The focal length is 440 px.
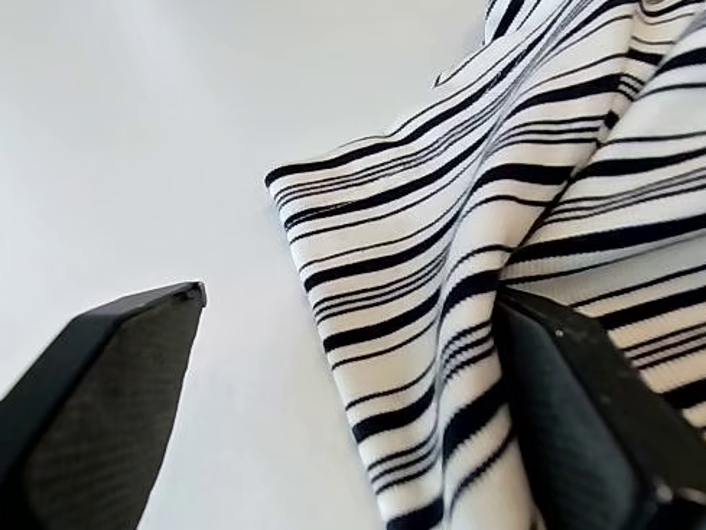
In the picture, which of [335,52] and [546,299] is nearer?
[546,299]

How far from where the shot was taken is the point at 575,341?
0.219 ft

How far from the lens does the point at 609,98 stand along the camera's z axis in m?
0.100

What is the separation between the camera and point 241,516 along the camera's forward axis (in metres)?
0.092

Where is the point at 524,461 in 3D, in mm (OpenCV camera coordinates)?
(29, 33, 72)

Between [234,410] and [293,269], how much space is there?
0.041 m

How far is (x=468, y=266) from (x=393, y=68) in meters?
0.117

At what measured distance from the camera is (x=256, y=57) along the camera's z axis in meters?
0.209

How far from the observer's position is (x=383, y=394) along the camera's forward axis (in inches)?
3.91

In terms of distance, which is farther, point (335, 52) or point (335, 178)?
point (335, 52)

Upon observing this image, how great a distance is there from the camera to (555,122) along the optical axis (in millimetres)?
100

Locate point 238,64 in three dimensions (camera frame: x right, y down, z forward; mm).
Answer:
(-54, -95, 210)

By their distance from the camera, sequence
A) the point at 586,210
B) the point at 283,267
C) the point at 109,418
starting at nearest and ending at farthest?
the point at 109,418 → the point at 586,210 → the point at 283,267

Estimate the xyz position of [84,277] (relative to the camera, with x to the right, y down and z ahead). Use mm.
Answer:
(-92, 4, 149)

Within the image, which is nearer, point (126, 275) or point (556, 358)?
point (556, 358)

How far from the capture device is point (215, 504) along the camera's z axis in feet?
0.310

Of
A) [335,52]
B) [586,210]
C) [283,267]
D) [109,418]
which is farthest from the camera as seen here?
[335,52]

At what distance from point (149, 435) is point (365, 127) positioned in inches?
4.57

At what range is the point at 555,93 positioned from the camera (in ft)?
0.340

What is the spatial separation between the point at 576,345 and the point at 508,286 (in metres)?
0.021

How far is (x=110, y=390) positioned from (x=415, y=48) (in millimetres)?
166

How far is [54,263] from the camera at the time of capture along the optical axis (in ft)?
0.511

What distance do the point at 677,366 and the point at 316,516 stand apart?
3.01 inches
